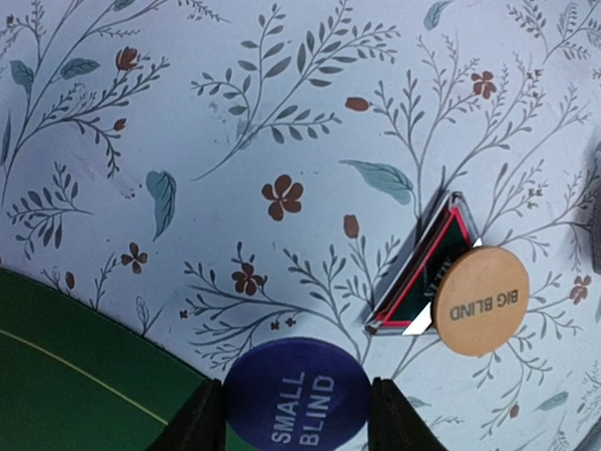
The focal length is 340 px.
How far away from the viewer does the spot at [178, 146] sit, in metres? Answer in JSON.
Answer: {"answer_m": 0.127}
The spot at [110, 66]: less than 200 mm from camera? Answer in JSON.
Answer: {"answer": true}
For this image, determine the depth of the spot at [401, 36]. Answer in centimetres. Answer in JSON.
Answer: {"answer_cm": 12.6}
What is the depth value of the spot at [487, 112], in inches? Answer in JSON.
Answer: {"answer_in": 5.1}
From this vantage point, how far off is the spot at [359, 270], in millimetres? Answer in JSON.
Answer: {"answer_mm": 134}
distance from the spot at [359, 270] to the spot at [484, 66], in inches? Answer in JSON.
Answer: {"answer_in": 4.3}
